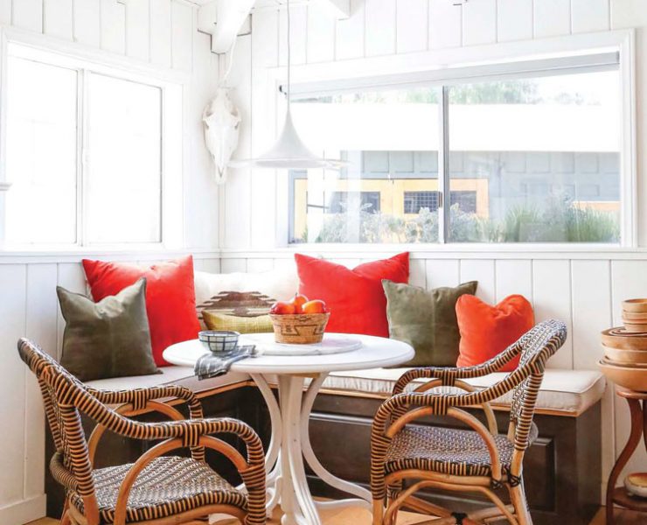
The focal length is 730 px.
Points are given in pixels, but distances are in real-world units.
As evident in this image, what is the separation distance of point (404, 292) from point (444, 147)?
852mm

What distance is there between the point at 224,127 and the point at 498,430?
232 cm

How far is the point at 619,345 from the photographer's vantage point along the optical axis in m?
2.92

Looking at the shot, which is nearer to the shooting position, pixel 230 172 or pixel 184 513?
pixel 184 513

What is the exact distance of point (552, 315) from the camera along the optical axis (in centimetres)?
355

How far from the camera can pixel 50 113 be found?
353 cm

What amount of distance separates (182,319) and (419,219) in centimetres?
140

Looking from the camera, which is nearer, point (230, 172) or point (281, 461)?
point (281, 461)

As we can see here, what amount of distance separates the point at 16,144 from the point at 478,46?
7.59ft

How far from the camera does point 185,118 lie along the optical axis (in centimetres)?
420

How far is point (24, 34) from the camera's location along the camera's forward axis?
3.21 m

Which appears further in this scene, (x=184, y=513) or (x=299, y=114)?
(x=299, y=114)

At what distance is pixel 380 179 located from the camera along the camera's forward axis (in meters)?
4.11

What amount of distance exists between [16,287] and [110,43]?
1.35m

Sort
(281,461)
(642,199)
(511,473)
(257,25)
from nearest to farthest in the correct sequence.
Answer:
(511,473) < (281,461) < (642,199) < (257,25)

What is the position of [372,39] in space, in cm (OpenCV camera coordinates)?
(27, -122, 400)

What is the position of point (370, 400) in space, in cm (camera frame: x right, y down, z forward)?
(21, 62, 327)

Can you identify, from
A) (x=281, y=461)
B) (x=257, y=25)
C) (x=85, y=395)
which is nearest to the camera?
(x=85, y=395)

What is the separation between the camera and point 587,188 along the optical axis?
3617 millimetres

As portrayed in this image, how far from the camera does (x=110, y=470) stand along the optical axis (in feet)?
7.03

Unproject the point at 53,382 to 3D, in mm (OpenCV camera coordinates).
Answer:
(-648, 289, 1749)

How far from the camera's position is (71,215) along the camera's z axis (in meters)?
3.64

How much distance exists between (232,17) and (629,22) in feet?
6.66
